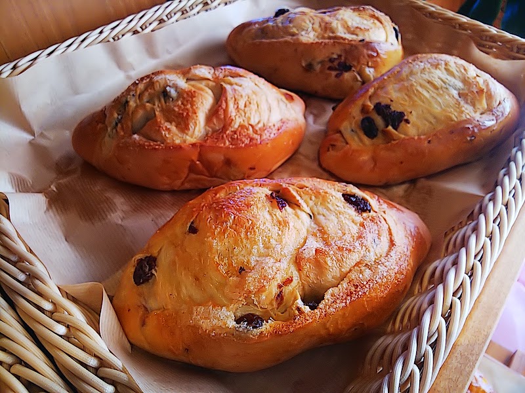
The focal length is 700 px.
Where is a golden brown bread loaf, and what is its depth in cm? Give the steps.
Position in the image: (268, 272)
Endpoints: (115, 309), (428, 233)
Span in the image = √((428 - 115)² + (309 - 233)²) = 322 px
Actual span ≈ 15.0 cm
Depth = focal length · actual span / span in the image = 700 · 15.0 / 322 = 32.6 cm
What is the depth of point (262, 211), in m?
0.333
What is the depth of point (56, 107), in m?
0.430
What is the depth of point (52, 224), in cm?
37.6
